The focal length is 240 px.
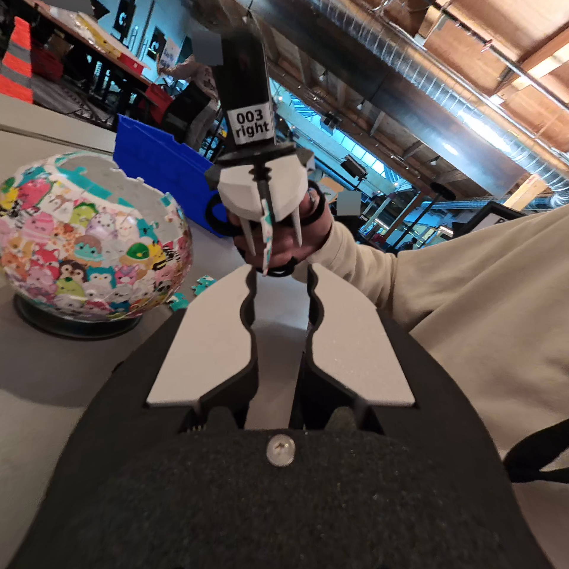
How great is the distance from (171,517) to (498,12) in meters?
4.49

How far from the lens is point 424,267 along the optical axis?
0.40 metres

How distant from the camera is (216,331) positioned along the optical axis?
0.271ft

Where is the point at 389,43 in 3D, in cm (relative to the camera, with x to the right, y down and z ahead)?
(125.4, -289.0, 285.8)

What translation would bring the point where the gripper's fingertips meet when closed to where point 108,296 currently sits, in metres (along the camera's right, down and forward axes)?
(-0.116, 0.018, 0.016)

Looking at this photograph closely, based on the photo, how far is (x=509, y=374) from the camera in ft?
0.72

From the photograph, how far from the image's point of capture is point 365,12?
287.0cm

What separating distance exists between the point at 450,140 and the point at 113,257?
474.2cm

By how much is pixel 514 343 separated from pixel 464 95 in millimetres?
4030

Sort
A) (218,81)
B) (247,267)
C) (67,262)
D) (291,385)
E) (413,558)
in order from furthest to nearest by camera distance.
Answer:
1. (291,385)
2. (218,81)
3. (67,262)
4. (247,267)
5. (413,558)

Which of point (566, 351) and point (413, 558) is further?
point (566, 351)

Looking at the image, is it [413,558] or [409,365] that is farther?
[409,365]

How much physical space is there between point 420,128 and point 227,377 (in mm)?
4765

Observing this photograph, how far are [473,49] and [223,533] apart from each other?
468.1 centimetres

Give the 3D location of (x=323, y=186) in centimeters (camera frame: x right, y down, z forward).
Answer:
(42.2, -107.3, 260.7)

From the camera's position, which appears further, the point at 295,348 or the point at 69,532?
the point at 295,348

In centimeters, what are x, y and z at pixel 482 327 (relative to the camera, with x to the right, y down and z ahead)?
(22.1, 4.8, 26.7)

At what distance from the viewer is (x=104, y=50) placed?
2.14 m

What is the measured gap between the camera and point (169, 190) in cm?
50.7

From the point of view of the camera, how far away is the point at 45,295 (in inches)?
5.90

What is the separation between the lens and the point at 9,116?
1.374 ft

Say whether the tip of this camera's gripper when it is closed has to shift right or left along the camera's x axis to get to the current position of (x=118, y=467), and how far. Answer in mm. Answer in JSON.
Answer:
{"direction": "left", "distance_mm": 33}

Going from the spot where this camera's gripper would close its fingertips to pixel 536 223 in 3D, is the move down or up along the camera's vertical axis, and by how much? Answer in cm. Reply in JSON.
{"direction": "up", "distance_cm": 6.6}

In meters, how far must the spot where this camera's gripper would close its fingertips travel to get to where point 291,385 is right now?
0.20

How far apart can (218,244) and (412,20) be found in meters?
4.40

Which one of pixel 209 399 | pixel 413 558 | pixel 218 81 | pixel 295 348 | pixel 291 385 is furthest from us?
pixel 295 348

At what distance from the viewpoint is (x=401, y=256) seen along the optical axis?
43.6 cm
